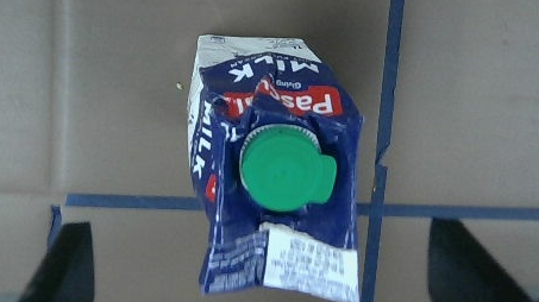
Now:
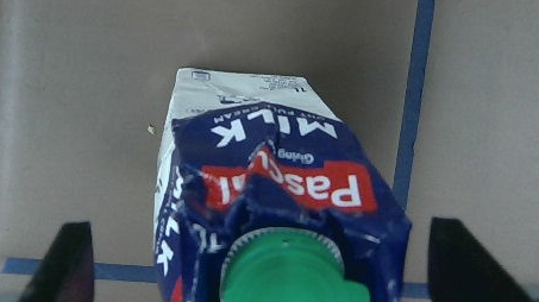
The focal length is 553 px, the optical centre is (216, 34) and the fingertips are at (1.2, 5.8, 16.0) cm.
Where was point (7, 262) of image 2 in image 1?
[68, 197]
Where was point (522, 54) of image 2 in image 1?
[481, 12]
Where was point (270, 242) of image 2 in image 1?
[271, 132]
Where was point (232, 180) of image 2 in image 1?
[245, 100]
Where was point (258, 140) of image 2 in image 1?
[262, 75]
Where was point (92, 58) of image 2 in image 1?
[129, 31]
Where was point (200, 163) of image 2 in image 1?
[222, 91]
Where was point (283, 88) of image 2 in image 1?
[284, 47]
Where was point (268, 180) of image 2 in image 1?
[269, 96]
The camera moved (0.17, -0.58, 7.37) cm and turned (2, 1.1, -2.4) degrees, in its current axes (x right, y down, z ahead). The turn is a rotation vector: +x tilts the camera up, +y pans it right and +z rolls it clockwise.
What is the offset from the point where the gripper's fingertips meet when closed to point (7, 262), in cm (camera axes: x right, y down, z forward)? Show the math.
Same point in image 1: (68, 197)
Lens distortion: small
Without the rotation = (68, 197) rotated by (-2, -1.1, 2.4) degrees = (48, 212)
Parallax in y = 212 - 262 = -50 px
Pixels from centre = 212 - 34 = 178 px
Depth = (focal length * move down - pixels from centre * move ahead) / parallax = (553 * (-0.58) - 178 * 7.37) / (-50) = (-320.74 - 1311.86) / (-50) = -1632.6 / (-50) = 32.7 cm
Right of the camera = (x - centre x) * depth / focal length = (7 - 216) * 32.7 / 553 = -12.4 cm
Down from the camera = (y - centre y) * depth / focal length = (262 - 34) * 32.7 / 553 = 13.5 cm
From the fingertips = (right, down, depth) - fingertips = (-12.4, 13.5, 32.7) - (1.2, 5.8, 16.0) = (-13.6, 7.7, 16.7) cm
Is that point where the fingertips would close? no
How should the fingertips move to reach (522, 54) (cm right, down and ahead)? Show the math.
Same point in image 1: (481, 12)
Lens distortion: small
Without the rotation = (481, 12) rotated by (-2, -1.1, 2.4) degrees = (468, 42)
Parallax in x = 468 - 522 = -54 px
Pixels from centre = 468 - 216 = 252 px
Depth = (focal length * move right - pixels from centre * move ahead) / parallax = (553 * 0.17 - 252 * 7.37) / (-54) = (94.01 - 1857.24) / (-54) = -1763.23 / (-54) = 32.7 cm
Right of the camera = (x - centre x) * depth / focal length = (522 - 216) * 32.7 / 553 = 18.1 cm
Down from the camera = (y - centre y) * depth / focal length = (54 - 34) * 32.7 / 553 = 1.2 cm
From the fingertips = (right, down, depth) - fingertips = (18.1, 1.2, 32.7) - (1.2, 5.8, 16.0) = (16.9, -4.6, 16.7) cm
Is that point where the fingertips would close? no
